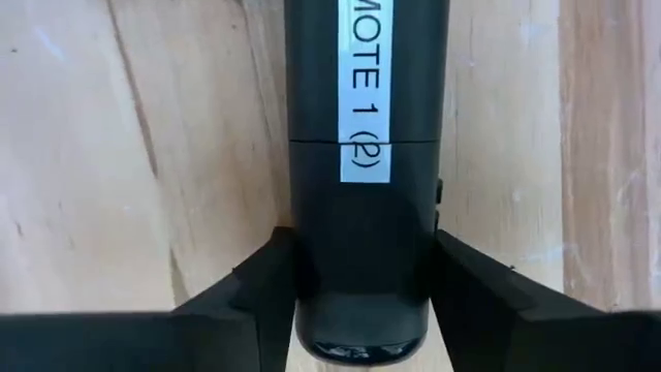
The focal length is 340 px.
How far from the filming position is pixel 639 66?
0.10 metres

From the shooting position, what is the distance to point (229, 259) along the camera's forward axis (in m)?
0.11

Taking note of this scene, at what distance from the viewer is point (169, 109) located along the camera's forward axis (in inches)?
3.95

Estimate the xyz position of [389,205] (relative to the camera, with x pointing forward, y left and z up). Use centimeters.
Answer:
(8.0, -1.4, -0.4)

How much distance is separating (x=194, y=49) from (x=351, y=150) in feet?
0.19

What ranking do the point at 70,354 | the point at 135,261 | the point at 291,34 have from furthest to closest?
the point at 135,261 > the point at 291,34 > the point at 70,354

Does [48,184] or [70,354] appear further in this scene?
[48,184]

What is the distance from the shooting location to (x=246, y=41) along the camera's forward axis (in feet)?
0.32

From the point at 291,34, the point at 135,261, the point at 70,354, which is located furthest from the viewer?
the point at 135,261

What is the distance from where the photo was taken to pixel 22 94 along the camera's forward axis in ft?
0.33

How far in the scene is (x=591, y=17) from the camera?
3.76 inches

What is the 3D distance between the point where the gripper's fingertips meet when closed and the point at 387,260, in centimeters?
2.7

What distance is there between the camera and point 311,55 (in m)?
0.08

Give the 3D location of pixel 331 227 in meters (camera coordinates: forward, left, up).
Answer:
(0.082, 0.000, -0.009)

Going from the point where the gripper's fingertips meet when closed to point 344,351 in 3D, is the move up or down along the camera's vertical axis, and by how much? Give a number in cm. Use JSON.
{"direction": "down", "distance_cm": 2.3}

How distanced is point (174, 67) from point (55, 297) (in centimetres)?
8.8

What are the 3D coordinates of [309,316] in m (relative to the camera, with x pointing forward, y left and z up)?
(0.089, 0.006, -0.034)

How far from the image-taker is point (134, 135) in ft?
0.34

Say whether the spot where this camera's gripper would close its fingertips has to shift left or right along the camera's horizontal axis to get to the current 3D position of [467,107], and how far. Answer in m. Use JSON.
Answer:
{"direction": "right", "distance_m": 0.030}

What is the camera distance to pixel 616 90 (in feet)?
0.33

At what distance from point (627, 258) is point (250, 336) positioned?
0.12 metres

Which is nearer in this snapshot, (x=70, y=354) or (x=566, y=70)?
(x=70, y=354)

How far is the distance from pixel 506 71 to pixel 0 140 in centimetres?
15.5

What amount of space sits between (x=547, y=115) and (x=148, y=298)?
0.14m

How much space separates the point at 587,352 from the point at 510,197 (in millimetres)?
68

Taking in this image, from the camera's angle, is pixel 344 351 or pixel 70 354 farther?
pixel 344 351

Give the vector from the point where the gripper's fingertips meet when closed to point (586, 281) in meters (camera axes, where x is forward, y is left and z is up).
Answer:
(0.002, -0.075, -0.012)
